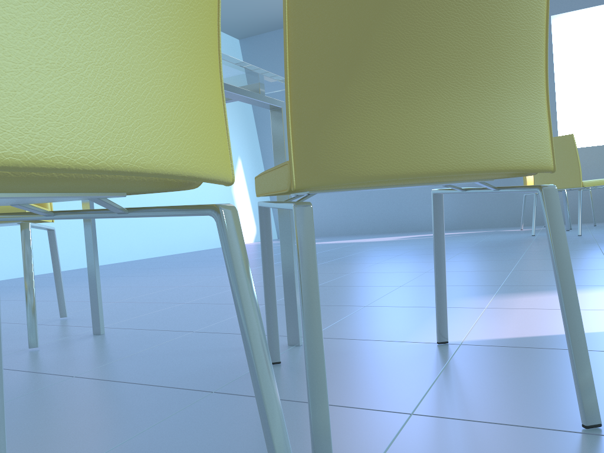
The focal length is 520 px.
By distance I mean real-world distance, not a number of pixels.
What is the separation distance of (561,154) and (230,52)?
406cm

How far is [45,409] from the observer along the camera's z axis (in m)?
0.89

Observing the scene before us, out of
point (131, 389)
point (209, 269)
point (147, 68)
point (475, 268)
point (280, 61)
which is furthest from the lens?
point (280, 61)

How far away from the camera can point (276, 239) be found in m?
6.37

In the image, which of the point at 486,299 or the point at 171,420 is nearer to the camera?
the point at 171,420

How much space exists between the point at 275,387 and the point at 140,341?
100 cm

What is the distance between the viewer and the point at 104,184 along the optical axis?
365mm

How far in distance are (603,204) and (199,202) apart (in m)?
3.83

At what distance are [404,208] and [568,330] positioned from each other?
5074mm

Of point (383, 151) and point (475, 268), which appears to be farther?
point (475, 268)

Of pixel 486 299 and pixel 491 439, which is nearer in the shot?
pixel 491 439

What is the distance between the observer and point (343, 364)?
1018 mm

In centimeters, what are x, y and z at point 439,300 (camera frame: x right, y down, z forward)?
(29, 16, 110)

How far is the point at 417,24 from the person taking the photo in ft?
2.10

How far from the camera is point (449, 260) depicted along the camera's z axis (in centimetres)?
268

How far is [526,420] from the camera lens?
70 cm

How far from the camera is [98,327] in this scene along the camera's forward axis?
4.83 feet

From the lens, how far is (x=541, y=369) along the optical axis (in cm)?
90

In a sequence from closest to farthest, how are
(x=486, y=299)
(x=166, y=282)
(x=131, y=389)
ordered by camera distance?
1. (x=131, y=389)
2. (x=486, y=299)
3. (x=166, y=282)

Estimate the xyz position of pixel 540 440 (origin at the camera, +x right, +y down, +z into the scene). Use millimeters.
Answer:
(293, 264, 643)

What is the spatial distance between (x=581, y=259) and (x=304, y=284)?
2.09 metres

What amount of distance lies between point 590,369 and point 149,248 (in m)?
4.30

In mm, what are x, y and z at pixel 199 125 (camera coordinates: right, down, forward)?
(-79, -77, 400)
